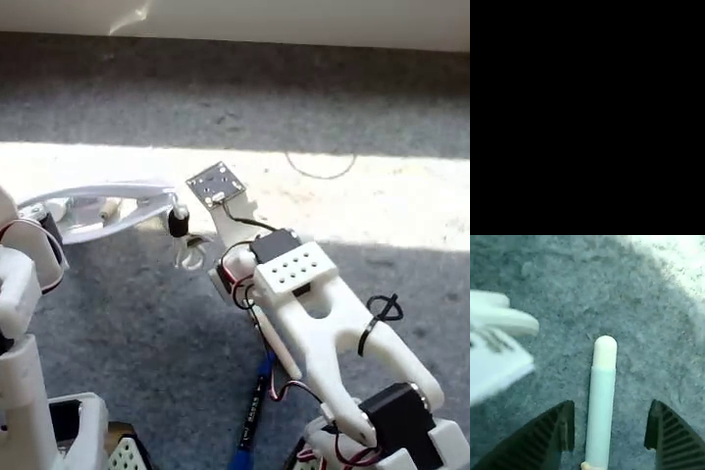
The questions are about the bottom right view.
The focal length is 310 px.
How far back is the surface at (567, 383) relative to the surface at (560, 416), as seen by the camera? Write numbers in words.
three centimetres
Give an estimate of the distance between the surface at (567, 383) and the pale green pen near (601, 394). Write numbers in words.
two centimetres
If you measured straight from the surface at (653, 266) to the surface at (527, 287) with a ruler, what would you get? Write numbers in words.
six centimetres
So how far away from us is the pale green pen near (601, 394) in this picture? Write numbers in words.
fifteen centimetres
What is the distance between the camera and the surface at (523, 261)? Write numbers in words.
fifteen centimetres
Say the depth of the surface at (677, 333). Write numbers in words.
fifteen centimetres
Is it more than 8 centimetres from the camera to the surface at (653, 266)? Answer yes or no.
yes
Which of the two, the surface at (527, 287) or the surface at (666, 444), is further from the camera?
the surface at (527, 287)
